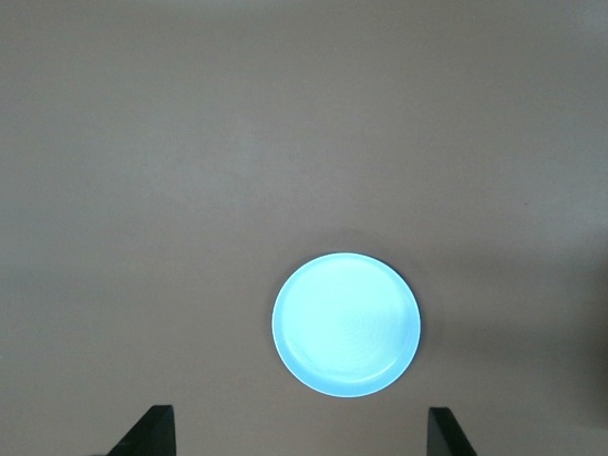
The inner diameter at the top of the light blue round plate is 173 mm.
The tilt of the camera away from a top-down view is 9°.
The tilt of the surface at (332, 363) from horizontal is 2°.
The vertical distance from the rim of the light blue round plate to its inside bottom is 11 mm.
